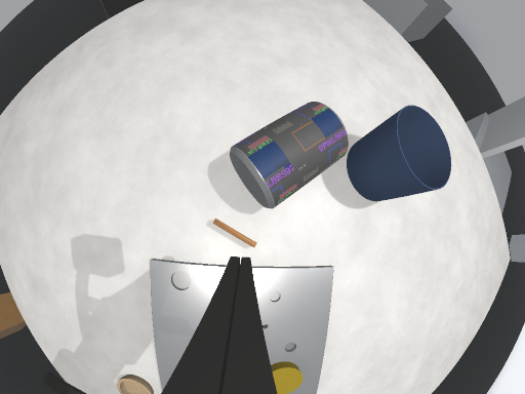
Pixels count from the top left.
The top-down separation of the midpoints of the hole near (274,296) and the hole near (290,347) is 0.07 meters.
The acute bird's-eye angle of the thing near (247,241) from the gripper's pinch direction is 29 degrees.
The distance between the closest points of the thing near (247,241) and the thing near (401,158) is 0.15 meters.
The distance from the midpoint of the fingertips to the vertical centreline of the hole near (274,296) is 0.07 meters.
